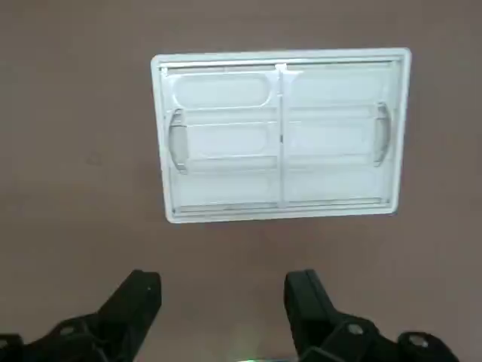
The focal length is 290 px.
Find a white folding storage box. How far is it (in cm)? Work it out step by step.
Position in the image: (269, 135)
Opposite edges: (158, 139), (403, 130)
Size in pixels = √((403 - 158)² + (139 - 130)²) = 245 px
Real size ≈ 41.8 cm
Distance from the camera = focal length × real size / size in pixels = 290 × 41.8 / 245 = 49.5 cm
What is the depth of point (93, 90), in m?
0.502
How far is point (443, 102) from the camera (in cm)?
52.1
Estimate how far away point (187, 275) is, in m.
0.586
